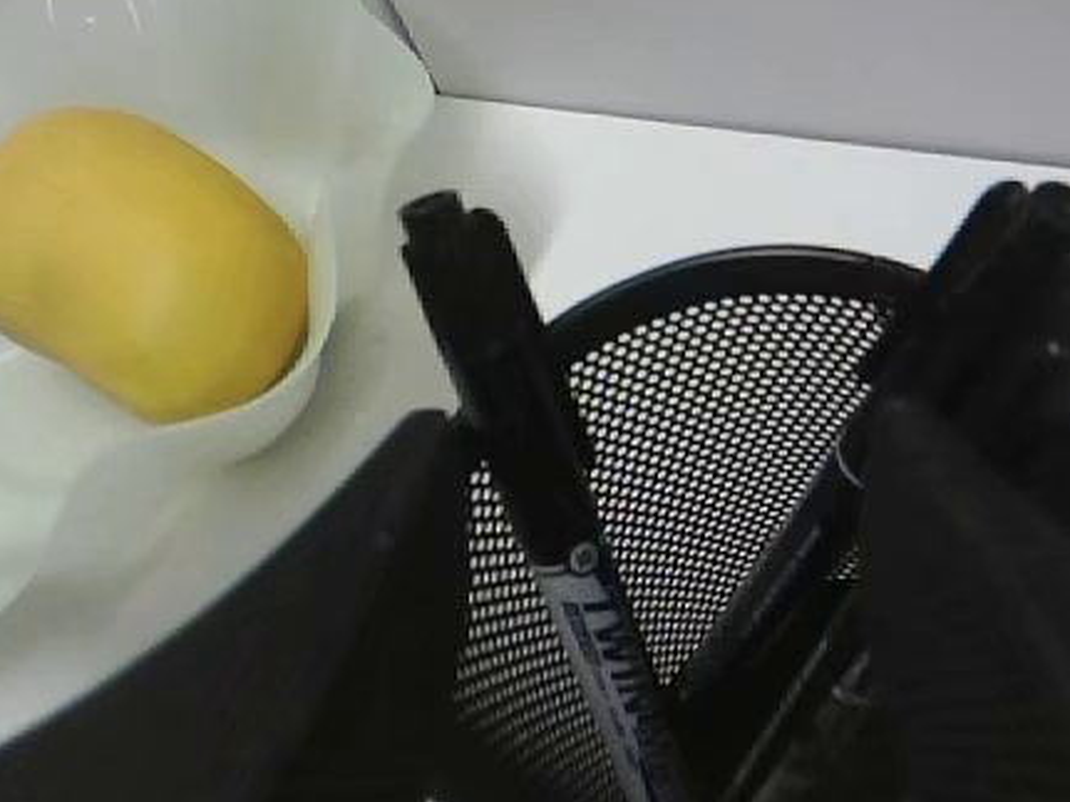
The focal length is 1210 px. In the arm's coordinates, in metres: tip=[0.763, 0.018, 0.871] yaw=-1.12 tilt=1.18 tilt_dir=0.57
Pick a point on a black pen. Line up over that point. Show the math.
Black pen: pixel (530, 445)
Going straight down, the gripper lands at: (749, 654)
Error right in the image ≈ -0.010 m
Error up in the image ≈ 0.002 m
Image right, in the arm's axes = (cos(yaw), sin(yaw)) = (cos(-1.12), sin(-1.12)) = (0.436, -0.900)
Image up, in the arm's axes = (-sin(yaw), cos(yaw)) = (0.900, 0.436)
Move = error right × image right + error up × image up = -0.010 × (0.436, -0.900) + 0.002 × (0.900, 0.436) = (-0.003, 0.010) m
Goal = tip + move = (0.763, 0.018) + (-0.003, 0.010) = (0.760, 0.028) m
Distance to move = √((-0.003)² + 0.010²) = 0.010 m
Lined up to begin with (within 0.02 m)? 0.010 < 0.02, so yes
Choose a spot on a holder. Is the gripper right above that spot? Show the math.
Holder: pixel (723, 371)
Going straight down, the gripper lands at: (749, 654)
Error right in the image ≈ 0.000 m
Error up in the image ≈ 0.035 m
Image right, in the arm's axes = (cos(yaw), sin(yaw)) = (cos(-1.12), sin(-1.12)) = (0.436, -0.900)
Image up, in the arm's axes = (-sin(yaw), cos(yaw)) = (0.900, 0.436)
Move = error right × image right + error up × image up = 0.000 × (0.436, -0.900) + 0.035 × (0.900, 0.436) = (0.032, 0.015) m
Goal = tip + move = (0.763, 0.018) + (0.032, 0.015) = (0.795, 0.033) m
Distance to move = √(0.032² + 0.015²) = 0.035 m
Lined up (within 0.02 m)? 0.035 ≥ 0.02, so no
